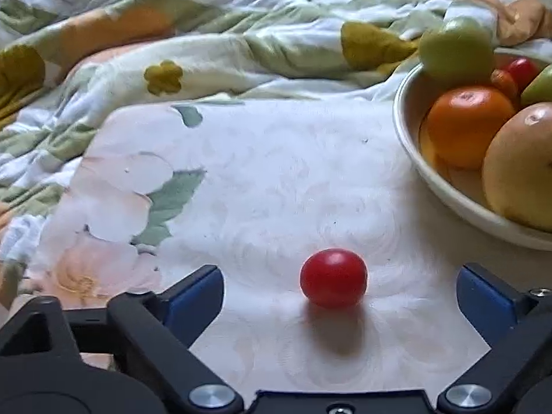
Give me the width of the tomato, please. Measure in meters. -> approximately 0.032 metres
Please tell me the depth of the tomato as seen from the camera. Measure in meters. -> approximately 0.195 metres
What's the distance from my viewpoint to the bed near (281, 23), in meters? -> approximately 0.743 metres
